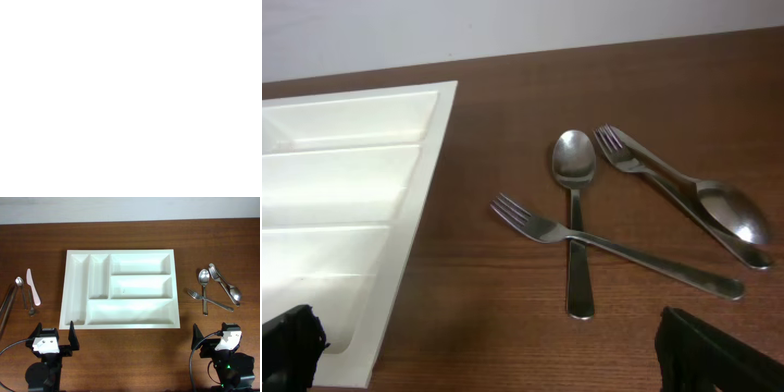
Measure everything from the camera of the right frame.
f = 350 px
Q: Would moving the gripper 0.1 m in its pointing direction leave it still before the fork at x=652, y=261? (yes/no)
A: yes
Q: How distant is the larger spoon at x=734, y=213 from the gripper fingertips (m)?
A: 0.267 m
Q: Left or right of the gripper: the fork at x=652, y=261?
A: right
